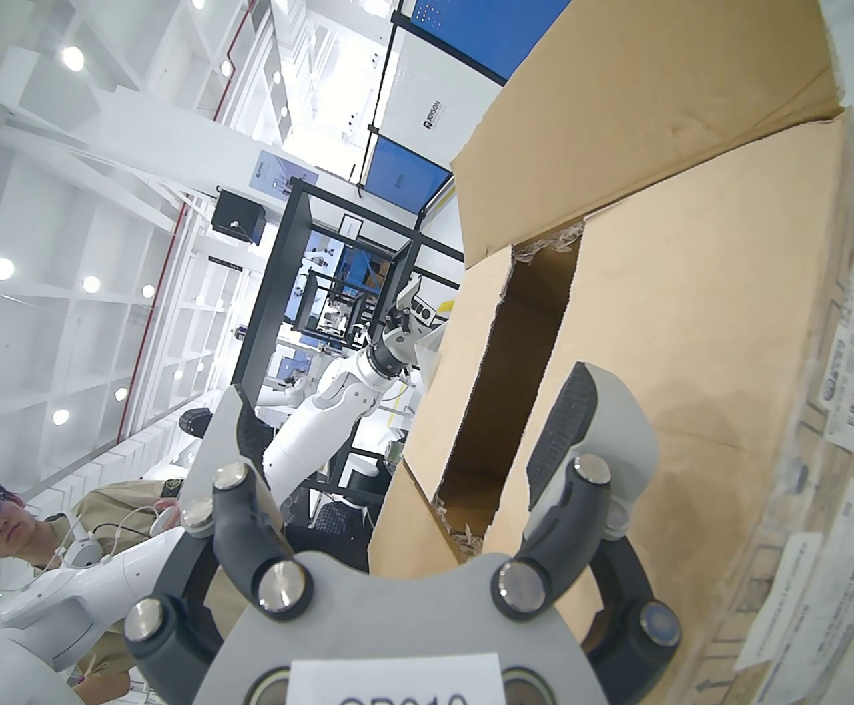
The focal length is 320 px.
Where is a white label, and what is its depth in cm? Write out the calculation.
Location: (393, 681)
Opposite edges: (289, 678), (502, 678)
Size in pixels = 502 − 289 = 213 px
True size ≈ 3.4 cm
Distance = focal length × true size ÷ size in pixels = 320 × 3.4 ÷ 213 = 5.1 cm
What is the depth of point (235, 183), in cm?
338.7
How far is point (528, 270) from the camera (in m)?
0.29
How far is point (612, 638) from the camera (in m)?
0.07
